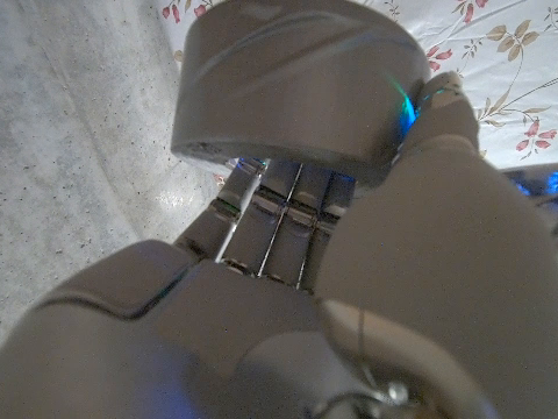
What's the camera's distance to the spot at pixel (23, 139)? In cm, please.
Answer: 40.4 centimeters, roughly.
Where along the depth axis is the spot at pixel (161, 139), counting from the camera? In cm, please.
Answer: Roughly 70.0 centimeters from the viewpoint.
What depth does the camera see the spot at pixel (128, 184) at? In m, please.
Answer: Roughly 0.604 meters from the viewpoint.
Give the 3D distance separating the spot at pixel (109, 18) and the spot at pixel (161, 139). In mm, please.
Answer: Approximately 245 millimeters.
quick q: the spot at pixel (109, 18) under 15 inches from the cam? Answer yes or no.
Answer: No.
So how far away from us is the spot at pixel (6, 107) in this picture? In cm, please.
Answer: Maybe 38.1 centimeters.
